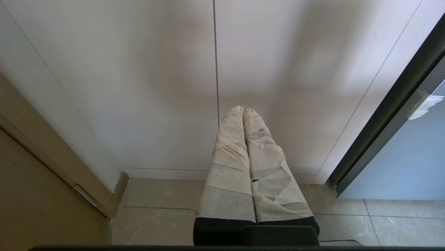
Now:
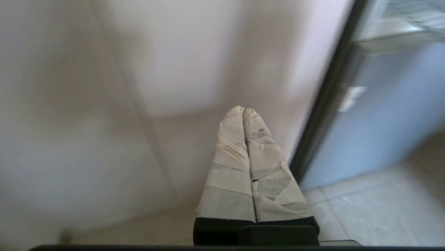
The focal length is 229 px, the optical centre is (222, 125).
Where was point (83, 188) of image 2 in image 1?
[144, 145]
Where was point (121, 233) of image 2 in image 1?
[164, 194]
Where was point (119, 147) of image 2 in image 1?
[183, 113]
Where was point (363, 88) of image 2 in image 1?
[439, 97]
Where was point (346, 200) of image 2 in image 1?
[390, 222]
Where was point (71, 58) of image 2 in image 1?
[169, 24]
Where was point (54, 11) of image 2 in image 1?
out of view
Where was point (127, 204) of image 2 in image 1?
[174, 169]
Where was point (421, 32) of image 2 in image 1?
out of view
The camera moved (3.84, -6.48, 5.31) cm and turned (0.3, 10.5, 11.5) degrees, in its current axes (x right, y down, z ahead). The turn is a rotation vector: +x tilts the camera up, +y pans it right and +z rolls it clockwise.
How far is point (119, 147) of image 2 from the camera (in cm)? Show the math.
Same point in image 1: (183, 113)
Lens distortion: small
With the camera's turn undone = (183, 113) rotated by (-0.3, -10.5, -11.5) degrees = (137, 126)
Disparity in y = 126 - 147 = -21 px
Pixels from centre = 126 - 125 = 1 px
Depth = (focal length × move down - pixels from centre × move ahead) / disparity = (229 × (-6.48) - 1 × 5.31) / (-21) = (-1483.92 - 5.31) / (-21) = -1489.23 / (-21) = 70.9 cm
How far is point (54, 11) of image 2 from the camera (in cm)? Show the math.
Same point in image 1: out of view, so can't triangulate
Depth by eye ≈ 40.1 cm
